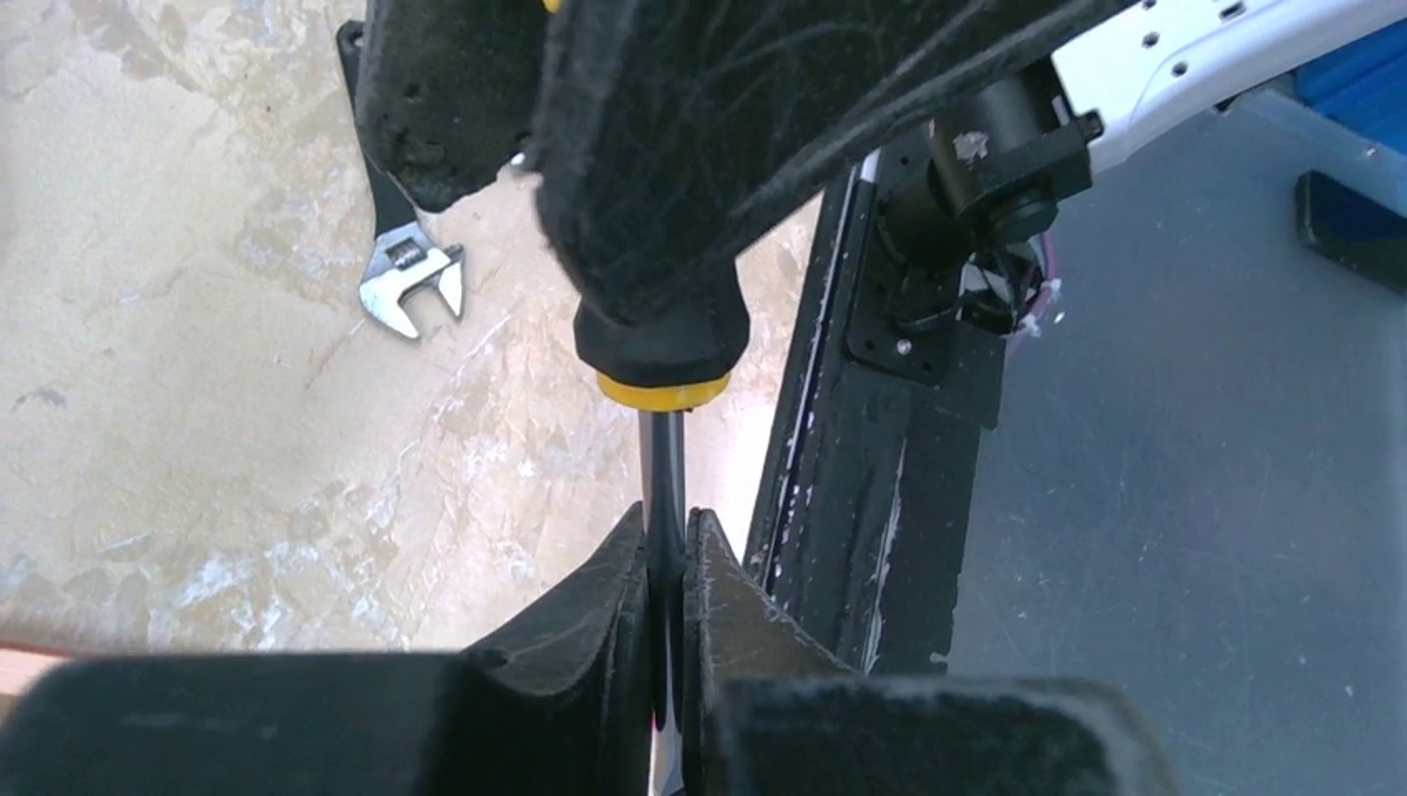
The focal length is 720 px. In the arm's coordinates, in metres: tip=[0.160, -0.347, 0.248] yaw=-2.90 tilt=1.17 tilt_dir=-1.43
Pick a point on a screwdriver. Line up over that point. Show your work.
Screwdriver: pixel (664, 473)
Going straight down, the gripper lands at: (580, 587)
Error right in the image ≈ -0.011 m, ignoring height (the point only appears right of the landing spot because of the viewpoint)
Error up in the image ≈ 0.000 m
Image right, in the arm's axes = (cos(yaw), sin(yaw)) = (cos(-2.90), sin(-2.90)) = (-0.971, -0.239)
Image up, in the arm's axes = (-sin(yaw), cos(yaw)) = (0.239, -0.971)
Move = error right × image right + error up × image up = -0.011 × (-0.971, -0.239) + 0.000 × (0.239, -0.971) = (0.011, 0.003) m
Goal = tip + move = (0.160, -0.347) + (0.011, 0.003) = (0.171, -0.344) m
Length of the move = √(0.011² + 0.003²) = 0.011 m
Lined up to begin with (within 0.02 m)? 0.011 < 0.02, so yes
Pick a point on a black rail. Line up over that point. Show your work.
Black rail: pixel (865, 466)
Going straight down, the gripper lands at: (580, 587)
Error right in the image ≈ 0.162 m
Error up in the image ≈ 0.073 m
Image right, in the arm's axes = (cos(yaw), sin(yaw)) = (cos(-2.90), sin(-2.90)) = (-0.971, -0.239)
Image up, in the arm's axes = (-sin(yaw), cos(yaw)) = (0.239, -0.971)
Move = error right × image right + error up × image up = 0.162 × (-0.971, -0.239) + 0.073 × (0.239, -0.971) = (-0.140, -0.110) m
Goal = tip + move = (0.160, -0.347) + (-0.140, -0.110) = (0.020, -0.457) m
Length of the move = √((-0.140)² + (-0.110)²) = 0.178 m
Lined up to begin with (within 0.02 m)? 0.178 ≥ 0.02, so no
